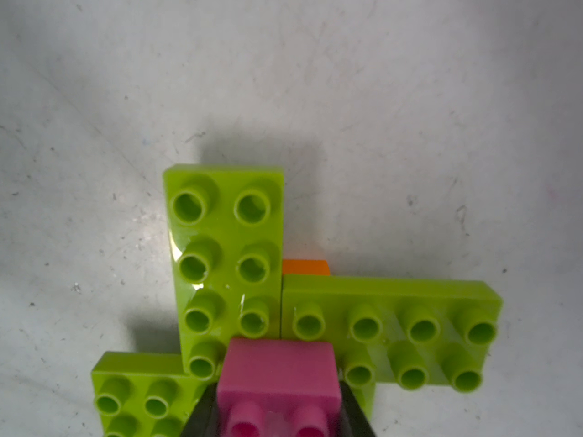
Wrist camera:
From where the fingers are now, what move reaches the pink square brick at pixel (280, 380)? Give all three directions.
[a] left 0.1 centimeters, down 2.0 centimeters and back 0.9 centimeters
[b] left 0.1 centimeters, up 2.0 centimeters and back 0.9 centimeters
b

